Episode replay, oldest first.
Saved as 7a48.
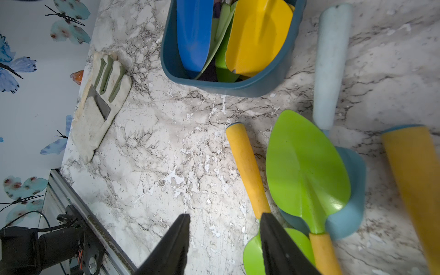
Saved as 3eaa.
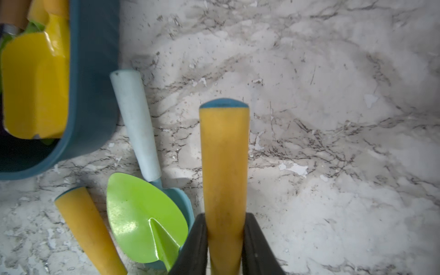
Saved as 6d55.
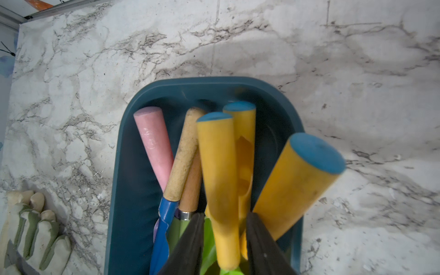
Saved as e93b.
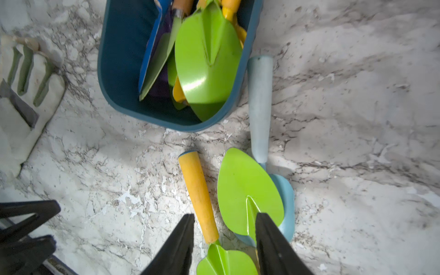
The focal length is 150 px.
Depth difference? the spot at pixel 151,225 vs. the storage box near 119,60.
Roughly 5.0 centimetres
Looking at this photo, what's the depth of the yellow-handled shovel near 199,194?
Roughly 18.3 centimetres
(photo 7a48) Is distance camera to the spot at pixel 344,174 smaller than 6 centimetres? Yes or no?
No
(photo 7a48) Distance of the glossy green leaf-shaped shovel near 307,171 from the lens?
Roughly 15.4 centimetres
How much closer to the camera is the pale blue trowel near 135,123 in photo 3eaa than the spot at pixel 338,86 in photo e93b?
2.2 centimetres
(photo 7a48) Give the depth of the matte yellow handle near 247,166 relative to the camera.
Roughly 17.1 centimetres
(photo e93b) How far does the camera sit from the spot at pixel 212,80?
Roughly 16.1 centimetres
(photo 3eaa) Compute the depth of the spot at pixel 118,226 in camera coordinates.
Roughly 16.3 centimetres
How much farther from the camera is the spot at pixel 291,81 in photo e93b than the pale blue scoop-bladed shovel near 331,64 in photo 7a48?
4.0 centimetres
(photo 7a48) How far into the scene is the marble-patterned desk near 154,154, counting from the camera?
Roughly 28.6 centimetres
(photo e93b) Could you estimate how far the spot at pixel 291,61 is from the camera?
Roughly 17.6 centimetres
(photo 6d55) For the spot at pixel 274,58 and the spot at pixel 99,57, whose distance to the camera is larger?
The spot at pixel 99,57
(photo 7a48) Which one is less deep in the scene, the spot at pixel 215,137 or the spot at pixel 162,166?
The spot at pixel 215,137
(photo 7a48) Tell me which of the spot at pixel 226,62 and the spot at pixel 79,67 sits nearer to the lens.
The spot at pixel 226,62
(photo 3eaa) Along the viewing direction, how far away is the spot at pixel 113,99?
Roughly 15.9 centimetres
